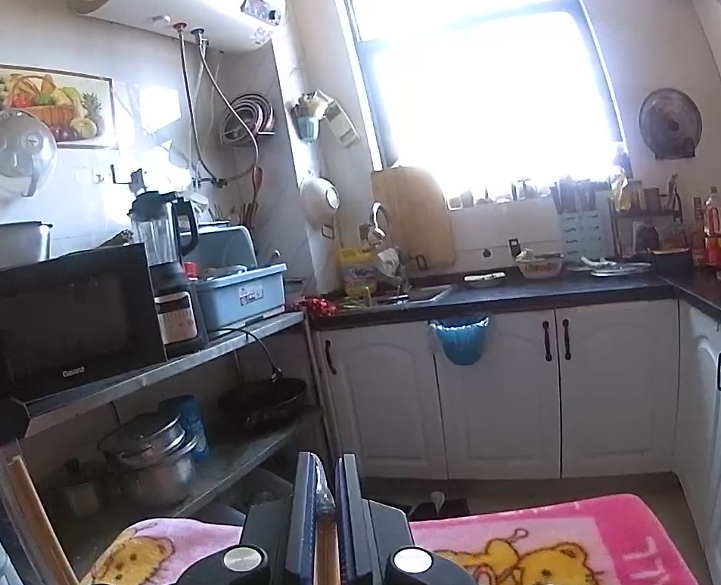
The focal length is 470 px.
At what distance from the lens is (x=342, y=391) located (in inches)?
65.06

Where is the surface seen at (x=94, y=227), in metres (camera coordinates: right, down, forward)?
(-0.822, -0.227, 1.280)

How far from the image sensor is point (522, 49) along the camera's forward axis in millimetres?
1835

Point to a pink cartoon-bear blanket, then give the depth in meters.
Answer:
(632, 583), 0.364 meters

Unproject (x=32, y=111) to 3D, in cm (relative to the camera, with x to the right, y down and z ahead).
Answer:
(-97.0, -59.6, 107.7)

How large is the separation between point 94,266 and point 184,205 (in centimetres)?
42.4

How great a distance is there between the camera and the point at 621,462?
4.244 feet

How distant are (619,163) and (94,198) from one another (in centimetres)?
196.6

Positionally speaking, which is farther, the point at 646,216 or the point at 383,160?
the point at 383,160

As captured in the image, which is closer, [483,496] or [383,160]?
[483,496]

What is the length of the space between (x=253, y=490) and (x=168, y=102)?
4.828 ft

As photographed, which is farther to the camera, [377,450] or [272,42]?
[272,42]

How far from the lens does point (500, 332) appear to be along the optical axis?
1.398 metres

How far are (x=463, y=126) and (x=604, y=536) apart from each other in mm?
1862

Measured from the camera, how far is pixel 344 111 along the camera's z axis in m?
2.087

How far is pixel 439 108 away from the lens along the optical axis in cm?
202.8

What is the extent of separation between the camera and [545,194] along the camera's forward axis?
1.812 meters

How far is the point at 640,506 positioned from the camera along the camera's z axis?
497 millimetres
